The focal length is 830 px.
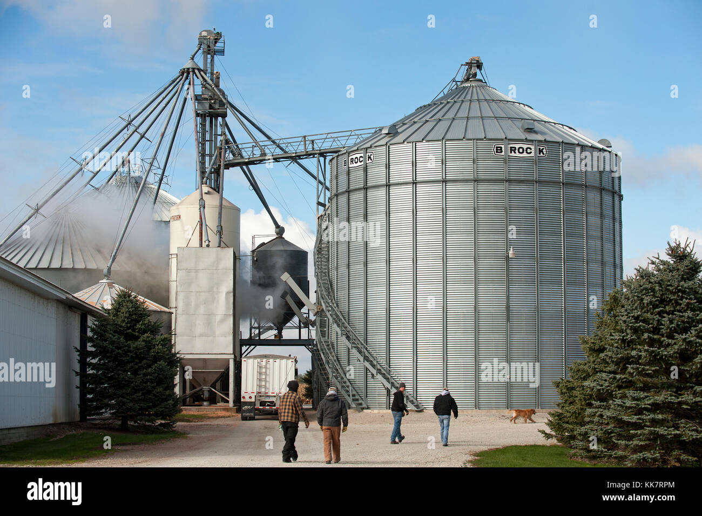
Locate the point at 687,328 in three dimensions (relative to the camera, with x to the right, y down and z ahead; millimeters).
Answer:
(8824, 1857, 21906)

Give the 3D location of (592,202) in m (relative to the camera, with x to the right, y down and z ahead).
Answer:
(13.99, -3.23, 48.44)

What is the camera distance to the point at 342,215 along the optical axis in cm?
5159

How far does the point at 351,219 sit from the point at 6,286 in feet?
82.3

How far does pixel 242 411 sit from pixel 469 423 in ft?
46.5

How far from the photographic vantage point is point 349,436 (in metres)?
34.7

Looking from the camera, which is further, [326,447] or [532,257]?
[532,257]

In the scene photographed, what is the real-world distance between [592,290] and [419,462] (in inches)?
1135

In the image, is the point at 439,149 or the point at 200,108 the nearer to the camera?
the point at 439,149

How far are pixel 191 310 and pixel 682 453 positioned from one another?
39.3 metres

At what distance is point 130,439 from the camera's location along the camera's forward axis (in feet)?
105

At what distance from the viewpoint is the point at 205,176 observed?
218 feet

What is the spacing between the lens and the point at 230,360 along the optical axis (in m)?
55.4

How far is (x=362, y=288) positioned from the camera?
4909cm

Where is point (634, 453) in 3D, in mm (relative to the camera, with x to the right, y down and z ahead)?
(7572, 5226, 22312)

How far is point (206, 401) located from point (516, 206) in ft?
80.0

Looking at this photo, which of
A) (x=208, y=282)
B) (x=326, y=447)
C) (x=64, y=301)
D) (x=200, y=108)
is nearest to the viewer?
(x=326, y=447)

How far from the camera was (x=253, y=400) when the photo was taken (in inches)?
1938

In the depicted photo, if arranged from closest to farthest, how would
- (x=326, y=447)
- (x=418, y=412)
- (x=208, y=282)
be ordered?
(x=326, y=447) < (x=418, y=412) < (x=208, y=282)

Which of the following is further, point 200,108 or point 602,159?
point 200,108

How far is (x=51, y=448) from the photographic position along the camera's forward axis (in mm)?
28156

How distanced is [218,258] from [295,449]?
35.3 metres

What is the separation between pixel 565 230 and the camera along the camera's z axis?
47.5 metres
